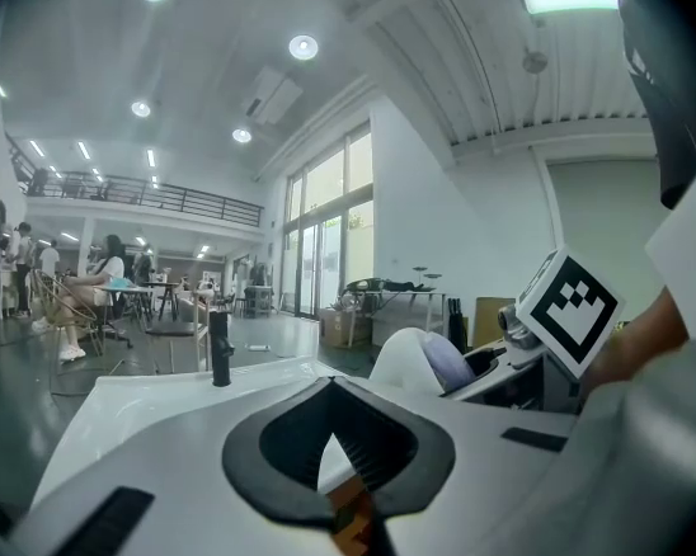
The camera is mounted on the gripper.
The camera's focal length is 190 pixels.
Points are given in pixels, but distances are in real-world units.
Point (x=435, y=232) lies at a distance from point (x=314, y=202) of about 3.3 m.
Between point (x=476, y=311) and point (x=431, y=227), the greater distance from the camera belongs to point (x=431, y=227).
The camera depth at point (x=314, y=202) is 4.7 m.
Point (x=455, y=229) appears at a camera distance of 2.2 m.
